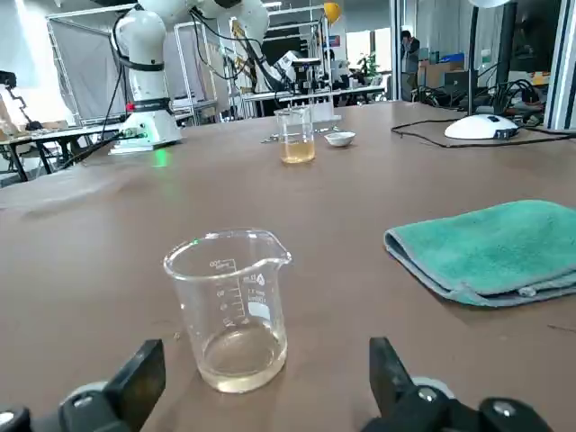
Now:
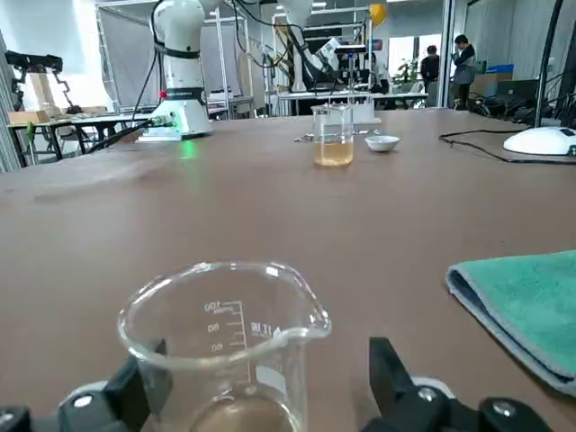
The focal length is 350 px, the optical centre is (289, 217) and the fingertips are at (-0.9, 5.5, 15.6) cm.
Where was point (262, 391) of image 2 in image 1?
[254, 321]
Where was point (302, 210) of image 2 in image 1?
[273, 202]
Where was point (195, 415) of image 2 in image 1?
[211, 339]
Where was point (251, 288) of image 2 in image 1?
[240, 249]
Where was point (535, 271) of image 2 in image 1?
[444, 228]
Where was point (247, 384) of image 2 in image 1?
[243, 318]
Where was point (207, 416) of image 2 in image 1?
[219, 338]
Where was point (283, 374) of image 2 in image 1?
[267, 306]
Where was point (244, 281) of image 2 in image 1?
[235, 245]
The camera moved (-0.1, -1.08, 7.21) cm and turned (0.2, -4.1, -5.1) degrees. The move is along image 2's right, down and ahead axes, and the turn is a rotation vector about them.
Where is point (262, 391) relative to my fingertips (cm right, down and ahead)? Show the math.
Match in image 1: (254, 321)
Lens distortion: small
Without the rotation = (254, 321) rotated by (-0.2, 4.1, 5.1) degrees = (270, 319)
Disparity in y = 319 − 391 = -72 px
Pixels from centre = 319 − 217 = 102 px
Depth = (focal length × move down − pixels from centre × move ahead) ÷ disparity = (350 × (-1.08) − 102 × 7.21) ÷ (-72) = (-378 − 735.42) ÷ (-72) = -1113.42 ÷ (-72) = 15.5 cm
Right of the camera = (x − centre x) × depth ÷ focal length = (262 − 289) × 15.5 ÷ 350 = -1.2 cm
Down from the camera = (y − centre y) × depth ÷ focal length = (391 − 217) × 15.5 ÷ 350 = 7.7 cm
From the fingertips = (right, down, depth) − fingertips = (-1.2, 7.7, 15.5) − (-0.9, 5.5, 15.6) = (-0.3, 2.2, -0.1) cm
Would closing now pinch that exact spot? no
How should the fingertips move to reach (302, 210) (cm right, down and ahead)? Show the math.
Match in image 1: (273, 202)
Lens distortion: small
Without the rotation = (273, 202) rotated by (-0.2, 4.1, 5.1) degrees = (299, 203)
Disparity in y = 203 − 210 = -7 px, too small to triangulate
Depth ≈ 40.6 cm
Right of the camera = (x − centre x) × depth ÷ focal length = (302 − 289) × 40.6 ÷ 350 = 1.5 cm
Down from the camera = (y − centre y) × depth ÷ focal length = (210 − 217) × 40.6 ÷ 350 = -0.8 cm
From the fingertips = (right, down, depth) − fingertips = (1.5, -0.8, 40.6) − (-0.9, 5.5, 15.6) = (2.4, -6.3, 25.0) cm
Would closing now pinch that exact spot? no
